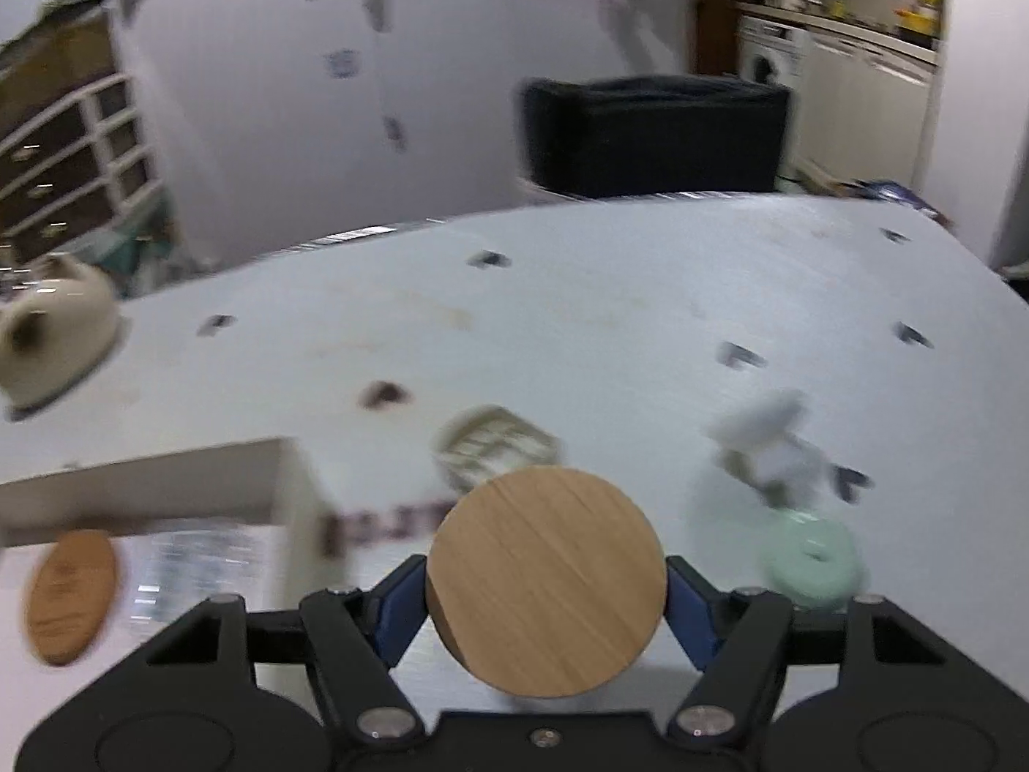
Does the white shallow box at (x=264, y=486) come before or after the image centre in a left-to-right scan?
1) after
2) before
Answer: 2
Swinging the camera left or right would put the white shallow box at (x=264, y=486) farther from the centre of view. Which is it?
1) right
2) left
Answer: 1
